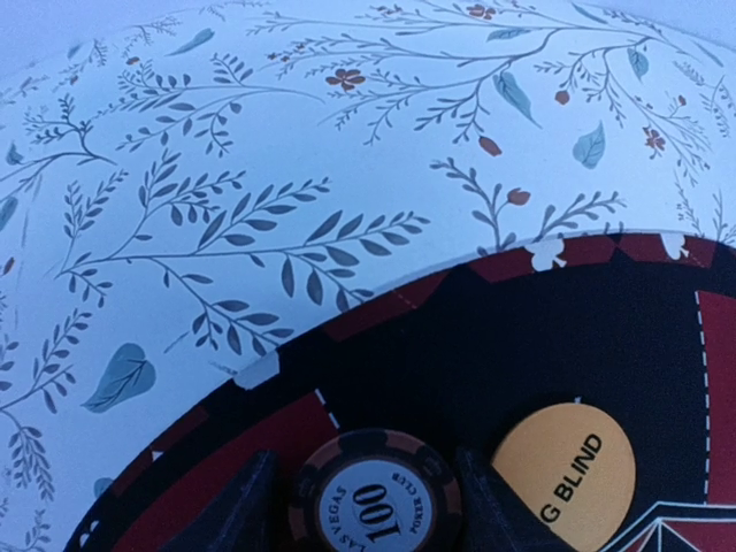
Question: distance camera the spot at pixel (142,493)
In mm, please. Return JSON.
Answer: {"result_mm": 93}

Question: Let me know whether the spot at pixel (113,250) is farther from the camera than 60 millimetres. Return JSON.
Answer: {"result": true}

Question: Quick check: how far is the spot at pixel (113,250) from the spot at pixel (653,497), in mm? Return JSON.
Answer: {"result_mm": 204}

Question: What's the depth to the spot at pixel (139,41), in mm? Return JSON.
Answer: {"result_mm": 174}

